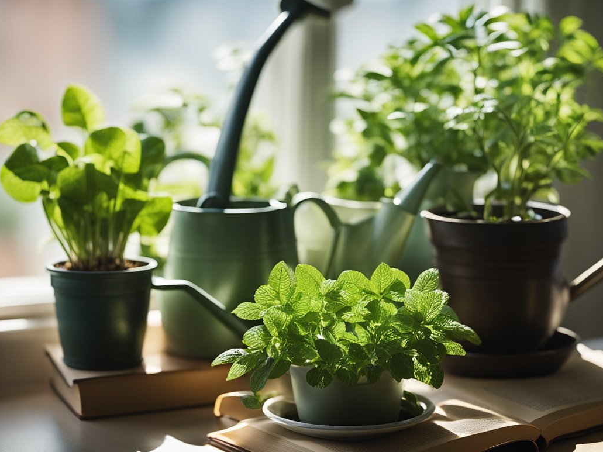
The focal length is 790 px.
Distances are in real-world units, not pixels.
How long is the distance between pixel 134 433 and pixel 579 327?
3.34 ft

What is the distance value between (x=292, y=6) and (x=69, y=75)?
350 mm

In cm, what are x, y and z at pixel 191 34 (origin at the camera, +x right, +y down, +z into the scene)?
(-17, -30, 125)

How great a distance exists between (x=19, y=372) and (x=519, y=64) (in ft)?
2.65

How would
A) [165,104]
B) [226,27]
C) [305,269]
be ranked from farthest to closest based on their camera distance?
[226,27], [165,104], [305,269]

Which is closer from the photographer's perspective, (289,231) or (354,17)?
(289,231)

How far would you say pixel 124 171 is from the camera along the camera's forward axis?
895 mm

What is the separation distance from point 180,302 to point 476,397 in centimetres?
37

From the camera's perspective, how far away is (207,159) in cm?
106

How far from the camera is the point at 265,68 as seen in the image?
130 centimetres

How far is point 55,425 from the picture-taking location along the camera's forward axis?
2.86 ft

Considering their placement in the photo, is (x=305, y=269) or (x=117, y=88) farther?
(x=117, y=88)

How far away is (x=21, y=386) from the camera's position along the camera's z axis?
3.39 feet

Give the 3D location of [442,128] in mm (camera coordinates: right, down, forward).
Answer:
(191, -132, 1067)

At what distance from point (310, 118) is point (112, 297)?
54 centimetres

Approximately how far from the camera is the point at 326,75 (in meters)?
1.30

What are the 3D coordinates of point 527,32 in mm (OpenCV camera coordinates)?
(305, -261, 1062)

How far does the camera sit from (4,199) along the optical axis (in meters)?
1.12

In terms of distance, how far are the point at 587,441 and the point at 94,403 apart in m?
0.53

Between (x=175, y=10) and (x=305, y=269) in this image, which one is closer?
(x=305, y=269)

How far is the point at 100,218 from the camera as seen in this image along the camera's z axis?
912 mm

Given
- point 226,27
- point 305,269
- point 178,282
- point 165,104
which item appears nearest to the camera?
point 305,269

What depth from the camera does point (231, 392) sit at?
90 cm
